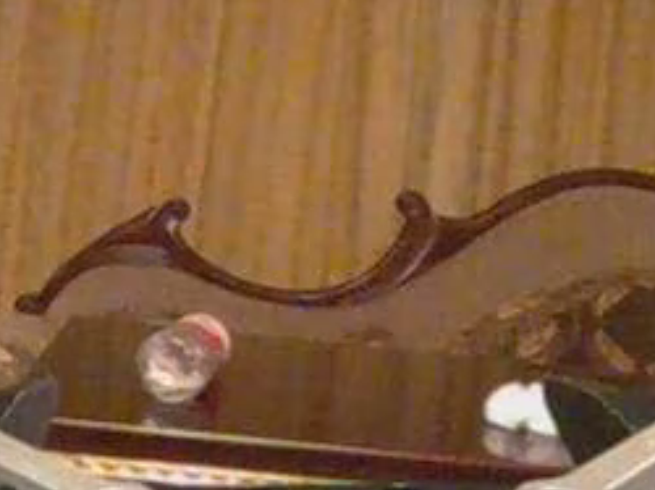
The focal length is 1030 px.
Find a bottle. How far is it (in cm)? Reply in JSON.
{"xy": [179, 357], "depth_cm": 91.6}
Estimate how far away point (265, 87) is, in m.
2.942
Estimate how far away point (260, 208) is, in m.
2.953
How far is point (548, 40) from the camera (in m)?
2.994
